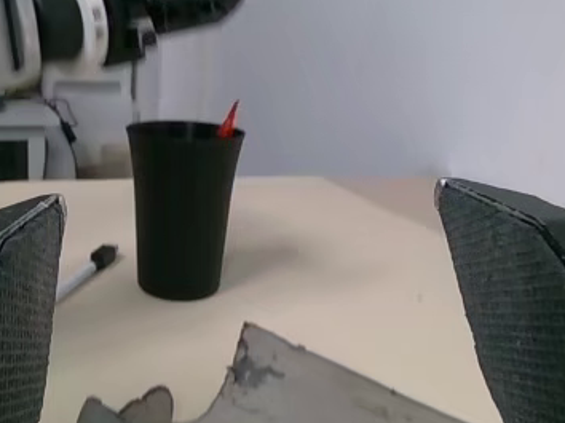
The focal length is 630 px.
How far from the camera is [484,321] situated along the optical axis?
9.3cm

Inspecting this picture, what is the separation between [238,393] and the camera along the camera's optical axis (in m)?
0.316

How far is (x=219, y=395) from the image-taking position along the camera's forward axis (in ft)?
1.049

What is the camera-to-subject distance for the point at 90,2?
325 millimetres

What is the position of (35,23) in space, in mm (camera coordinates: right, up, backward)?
(-129, 99, -312)

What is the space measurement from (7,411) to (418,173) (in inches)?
35.83

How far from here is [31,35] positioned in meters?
0.310

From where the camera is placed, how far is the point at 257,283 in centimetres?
48.0

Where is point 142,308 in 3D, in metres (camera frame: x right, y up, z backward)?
(-0.093, -0.065, -0.419)

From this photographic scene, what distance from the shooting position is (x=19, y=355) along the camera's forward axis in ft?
0.242

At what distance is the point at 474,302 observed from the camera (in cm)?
9.6

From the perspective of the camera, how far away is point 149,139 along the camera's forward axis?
396 mm

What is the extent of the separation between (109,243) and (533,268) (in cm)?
47.4

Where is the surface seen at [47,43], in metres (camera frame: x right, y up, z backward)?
(-0.127, 0.091, -0.322)

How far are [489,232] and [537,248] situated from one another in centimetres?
1.1

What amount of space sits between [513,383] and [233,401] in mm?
244
